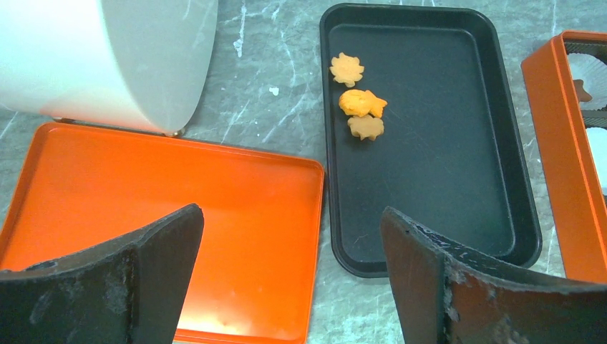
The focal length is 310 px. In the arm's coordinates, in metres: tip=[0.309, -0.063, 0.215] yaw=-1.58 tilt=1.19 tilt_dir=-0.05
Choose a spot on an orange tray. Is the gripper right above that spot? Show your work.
Orange tray: pixel (572, 179)
Where the gripper would land: (277, 244)
Offset right in the picture ≈ 0.336 m
Offset up in the picture ≈ 0.075 m
Picture right, in the arm's axes = (cos(yaw), sin(yaw)) = (cos(-1.58), sin(-1.58)) = (-0.009, -1.000)
Picture up, in the arm's axes = (-sin(yaw), cos(yaw)) = (1.000, -0.009)
Move = offset right × picture right + offset up × picture up = 0.336 × (-0.009, -1.000) + 0.075 × (1.000, -0.009) = (0.072, -0.337) m
Goal = tip + move = (0.309, -0.063) + (0.072, -0.337) = (0.381, -0.400) m
Distance to move = √(0.072² + (-0.337)²) = 0.345 m
Lined up (within 0.02 m)? 0.345 ≥ 0.02, so no
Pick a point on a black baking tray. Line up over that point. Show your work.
Black baking tray: pixel (441, 168)
Where the gripper would land: (277, 244)
Offset right in the picture ≈ 0.199 m
Offset up in the picture ≈ 0.094 m
Picture right, in the arm's axes = (cos(yaw), sin(yaw)) = (cos(-1.58), sin(-1.58)) = (-0.009, -1.000)
Picture up, in the arm's axes = (-sin(yaw), cos(yaw)) = (1.000, -0.009)
Move = offset right × picture right + offset up × picture up = 0.199 × (-0.009, -1.000) + 0.094 × (1.000, -0.009) = (0.092, -0.200) m
Goal = tip + move = (0.309, -0.063) + (0.092, -0.200) = (0.401, -0.263) m
Distance to move = √(0.092² + (-0.200)²) = 0.220 m
Lined up to begin with (within 0.02 m)? 0.220 ≥ 0.02, so no
